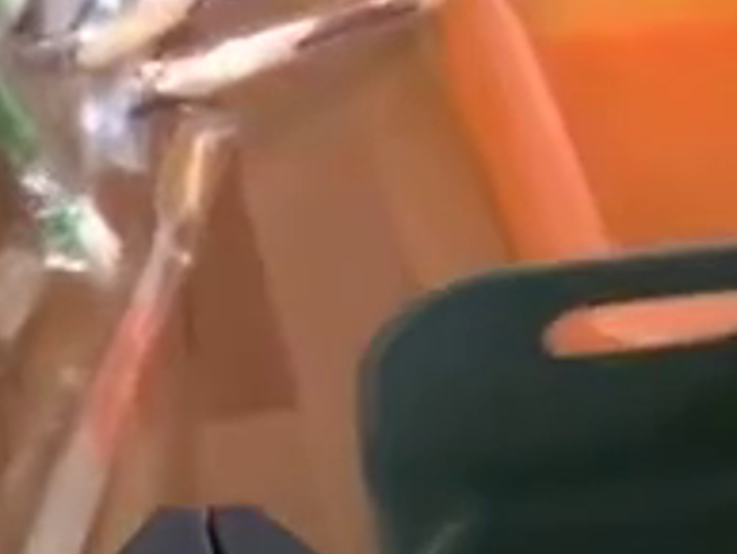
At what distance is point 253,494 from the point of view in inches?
12.52

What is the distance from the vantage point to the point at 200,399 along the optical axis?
0.337 m

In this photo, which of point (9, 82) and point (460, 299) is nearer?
point (460, 299)

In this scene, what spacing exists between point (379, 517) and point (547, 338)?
0.060 metres

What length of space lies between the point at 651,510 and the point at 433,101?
0.160 meters

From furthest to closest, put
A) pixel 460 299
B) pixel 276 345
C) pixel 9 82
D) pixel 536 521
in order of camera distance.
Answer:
1. pixel 9 82
2. pixel 276 345
3. pixel 536 521
4. pixel 460 299

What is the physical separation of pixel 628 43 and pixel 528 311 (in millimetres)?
185

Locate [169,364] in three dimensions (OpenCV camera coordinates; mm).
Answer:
(-56, 25, 345)

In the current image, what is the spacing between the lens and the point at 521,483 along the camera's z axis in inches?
12.64

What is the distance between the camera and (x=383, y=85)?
1.409ft

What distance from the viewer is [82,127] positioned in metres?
0.375

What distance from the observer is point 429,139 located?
0.414 meters

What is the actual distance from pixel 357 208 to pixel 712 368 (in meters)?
0.122

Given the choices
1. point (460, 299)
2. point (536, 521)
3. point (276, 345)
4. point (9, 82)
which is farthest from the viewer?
point (9, 82)

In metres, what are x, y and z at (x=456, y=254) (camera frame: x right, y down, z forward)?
(0.024, -0.006, 0.382)

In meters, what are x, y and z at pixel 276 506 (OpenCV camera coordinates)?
(-0.024, 0.059, 0.317)

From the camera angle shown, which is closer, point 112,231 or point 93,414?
point 93,414

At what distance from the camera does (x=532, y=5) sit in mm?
456

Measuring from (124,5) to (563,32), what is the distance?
0.498 ft

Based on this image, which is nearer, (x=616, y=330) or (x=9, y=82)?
(x=616, y=330)

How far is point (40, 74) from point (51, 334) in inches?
3.80

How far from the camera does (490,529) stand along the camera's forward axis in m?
0.318

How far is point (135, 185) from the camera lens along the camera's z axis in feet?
1.209
